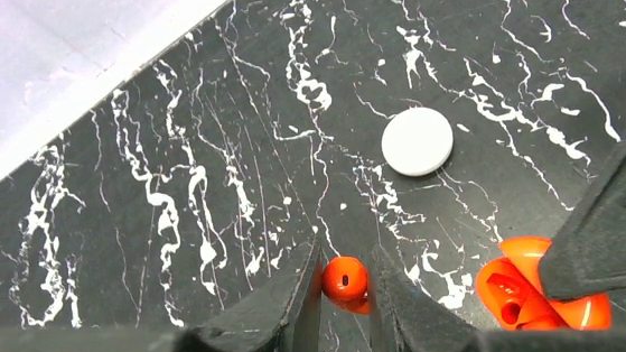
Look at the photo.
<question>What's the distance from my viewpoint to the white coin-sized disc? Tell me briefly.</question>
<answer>From where the picture was taken, the white coin-sized disc is about 0.304 m away.</answer>
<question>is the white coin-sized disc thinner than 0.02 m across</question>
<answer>No.</answer>
